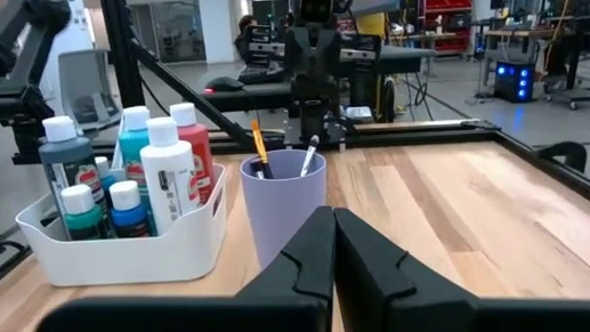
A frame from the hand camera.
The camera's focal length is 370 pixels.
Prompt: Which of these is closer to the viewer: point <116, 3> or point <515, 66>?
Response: point <116, 3>

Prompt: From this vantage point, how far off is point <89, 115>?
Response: approx. 322.5 centimeters

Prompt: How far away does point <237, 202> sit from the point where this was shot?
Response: approx. 55.8 centimeters

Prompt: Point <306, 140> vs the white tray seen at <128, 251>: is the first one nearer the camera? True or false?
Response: false

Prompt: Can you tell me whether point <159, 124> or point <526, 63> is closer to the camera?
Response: point <159, 124>

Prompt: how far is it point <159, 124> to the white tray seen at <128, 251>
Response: approx. 13.2 centimeters

